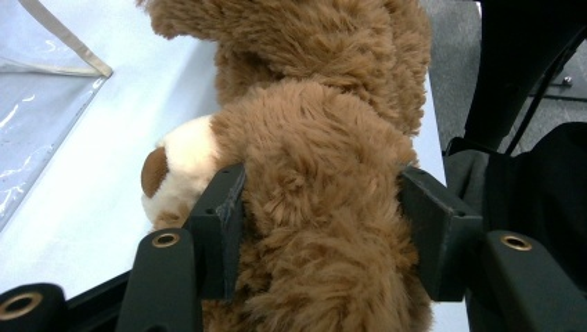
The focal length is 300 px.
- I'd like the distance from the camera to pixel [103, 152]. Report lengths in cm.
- About 23.8 cm.
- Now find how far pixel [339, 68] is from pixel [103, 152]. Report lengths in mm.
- Close to 202 mm.
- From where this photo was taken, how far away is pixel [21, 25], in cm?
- Roughly 33.3 cm.
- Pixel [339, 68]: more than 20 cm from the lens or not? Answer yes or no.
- No.
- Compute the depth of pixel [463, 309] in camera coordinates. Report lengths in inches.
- It's roughly 6.7 in from the lens.
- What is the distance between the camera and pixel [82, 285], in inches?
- Approximately 7.3 in.
